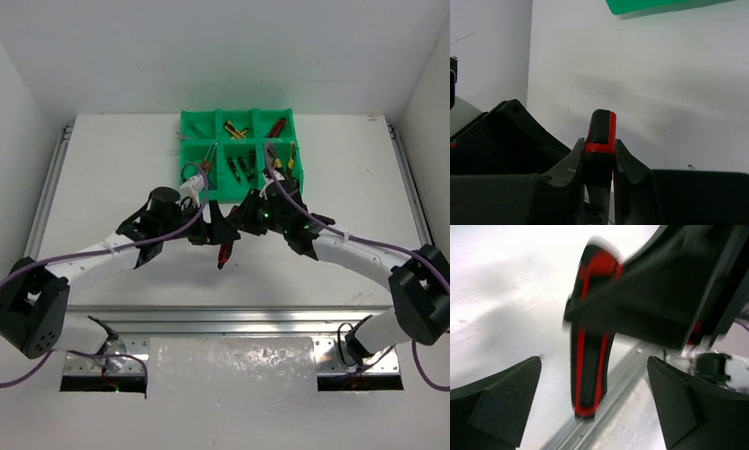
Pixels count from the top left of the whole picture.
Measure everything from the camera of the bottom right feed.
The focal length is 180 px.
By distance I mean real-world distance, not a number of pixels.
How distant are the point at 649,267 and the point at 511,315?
8.24 inches

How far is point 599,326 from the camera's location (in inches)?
4.91

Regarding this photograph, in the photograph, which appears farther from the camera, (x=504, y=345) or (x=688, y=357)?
(x=688, y=357)

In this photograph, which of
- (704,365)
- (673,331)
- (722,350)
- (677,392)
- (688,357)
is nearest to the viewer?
(677,392)

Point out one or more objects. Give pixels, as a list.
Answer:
- knife (589, 365)

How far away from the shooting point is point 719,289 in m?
0.109

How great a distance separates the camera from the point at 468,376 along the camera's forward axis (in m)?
0.215

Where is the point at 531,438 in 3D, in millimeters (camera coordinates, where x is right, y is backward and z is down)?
(-102, -265, 144)

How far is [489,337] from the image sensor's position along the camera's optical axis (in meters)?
0.231

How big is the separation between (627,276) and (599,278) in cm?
2.1

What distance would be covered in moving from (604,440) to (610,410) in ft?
0.192

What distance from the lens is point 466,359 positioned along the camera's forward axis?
0.702ft

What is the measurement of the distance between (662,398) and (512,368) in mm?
97

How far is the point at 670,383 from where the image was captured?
0.337ft

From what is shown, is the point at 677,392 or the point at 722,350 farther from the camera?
the point at 722,350

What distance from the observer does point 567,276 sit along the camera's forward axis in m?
0.315

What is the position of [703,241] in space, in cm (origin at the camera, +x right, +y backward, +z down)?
(5.5, -9.7, -5.3)

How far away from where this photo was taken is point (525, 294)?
0.264 meters
